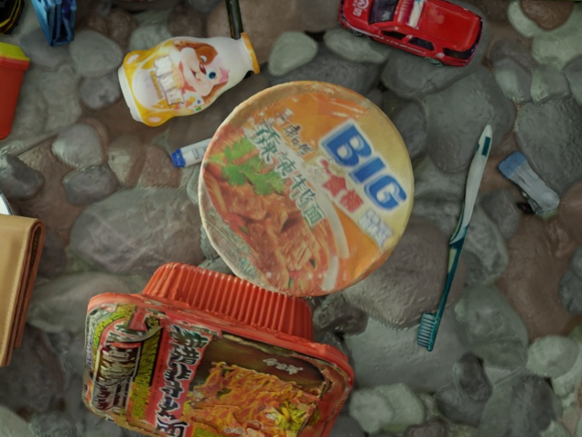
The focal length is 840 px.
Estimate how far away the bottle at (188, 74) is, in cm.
67.2
